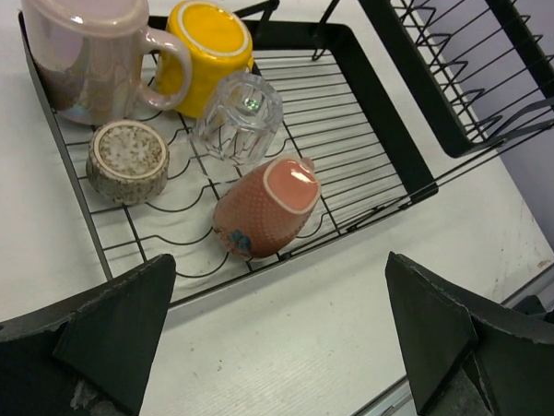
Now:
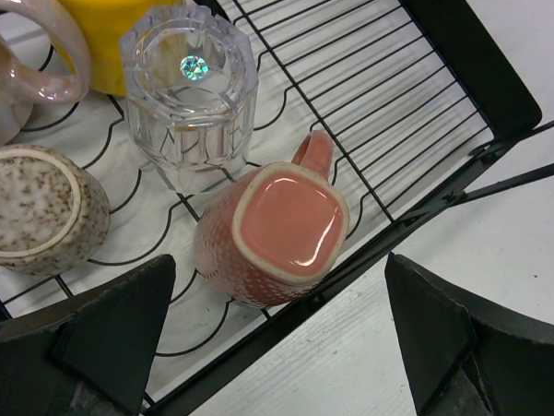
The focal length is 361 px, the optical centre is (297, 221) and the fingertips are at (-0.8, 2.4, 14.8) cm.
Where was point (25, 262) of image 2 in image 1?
[127, 182]
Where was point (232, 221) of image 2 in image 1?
[263, 176]
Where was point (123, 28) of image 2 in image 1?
[214, 77]
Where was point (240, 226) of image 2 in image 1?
[267, 178]
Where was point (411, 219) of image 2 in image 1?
[352, 227]
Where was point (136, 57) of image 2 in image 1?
[225, 90]
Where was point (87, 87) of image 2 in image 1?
[176, 104]
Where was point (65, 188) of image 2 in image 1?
[157, 150]
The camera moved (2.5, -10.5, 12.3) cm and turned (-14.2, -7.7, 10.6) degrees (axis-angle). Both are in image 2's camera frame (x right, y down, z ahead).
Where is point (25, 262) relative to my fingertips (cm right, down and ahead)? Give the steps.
Match in image 1: (127, 182)
Lens distortion: small
Without the rotation = (127, 182) rotated by (14.2, 7.7, -10.6) degrees = (164, 121)
Shift in y = 121 - 262 = -141 px
Pixels from centre = 121 - 221 = -100 px
Depth = (focal length * move down - pixels from centre * move ahead) / shift = (361 * (-10.5) - (-100) * 12.3) / (-141) = (-3790.5 - (-1230)) / (-141) = -2560.5 / (-141) = 18.2 cm
Right of the camera ~ -13.9 cm
Down from the camera ~ 2.1 cm
Offset = (right, down, depth) - fingertips = (-13.9, 2.1, 18.2) - (-0.8, 2.4, 14.8) = (-13.1, -0.3, 3.4) cm
Would the fingertips close on that exact spot? no
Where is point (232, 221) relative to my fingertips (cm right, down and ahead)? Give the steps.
Match in image 1: (263, 176)
Lens distortion: small
Without the rotation = (263, 176) rotated by (14.2, 7.7, -10.6) degrees = (294, 84)
Shift in y = 84 - 221 = -137 px
Pixels from centre = 84 - 221 = -137 px
Depth = (focal length * move down - pixels from centre * move ahead) / shift = (361 * (-10.5) - (-137) * 12.3) / (-137) = (-3790.5 - (-1685.1)) / (-137) = -2105.4 / (-137) = 15.4 cm
Right of the camera = (x - centre x) * depth / focal length = (232 - 297) * 15.4 / 361 = -2.8 cm
Down from the camera = (y - centre y) * depth / focal length = (221 - 221) * 15.4 / 361 = 0.0 cm
Offset = (right, down, depth) - fingertips = (-2.8, 0.0, 15.4) - (-0.8, 2.4, 14.8) = (-2.0, -2.4, 0.6) cm
Would the fingertips close on that exact spot? no
